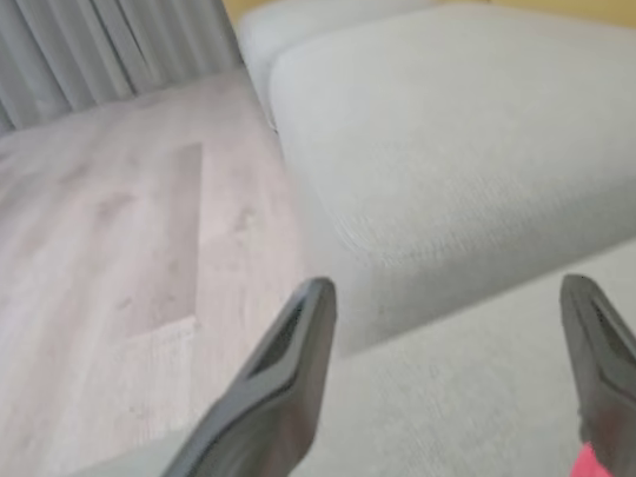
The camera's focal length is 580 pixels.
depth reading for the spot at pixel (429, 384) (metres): 0.27
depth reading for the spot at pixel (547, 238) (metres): 0.45
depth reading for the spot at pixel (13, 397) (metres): 1.11
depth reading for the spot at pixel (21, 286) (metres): 1.53
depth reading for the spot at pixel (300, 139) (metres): 0.82
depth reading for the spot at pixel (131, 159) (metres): 2.27
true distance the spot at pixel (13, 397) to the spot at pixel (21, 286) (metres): 0.49
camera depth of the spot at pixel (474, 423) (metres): 0.23
